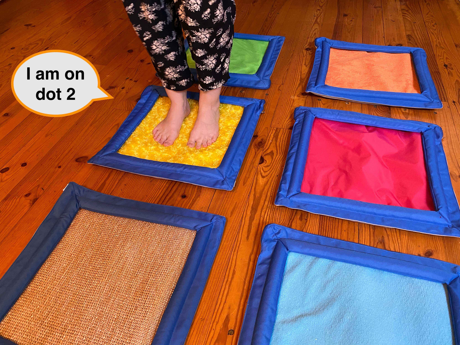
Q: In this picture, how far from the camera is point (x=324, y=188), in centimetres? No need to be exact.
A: About 111 cm.
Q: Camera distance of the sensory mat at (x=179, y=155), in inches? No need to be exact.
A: About 48 in.
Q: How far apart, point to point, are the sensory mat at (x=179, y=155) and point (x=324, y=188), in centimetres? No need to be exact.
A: About 44 cm.
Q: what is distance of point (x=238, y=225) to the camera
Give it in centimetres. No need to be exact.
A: About 108 cm.
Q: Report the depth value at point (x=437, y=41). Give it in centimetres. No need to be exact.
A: About 159 cm.
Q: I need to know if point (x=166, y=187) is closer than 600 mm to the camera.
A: Nope.
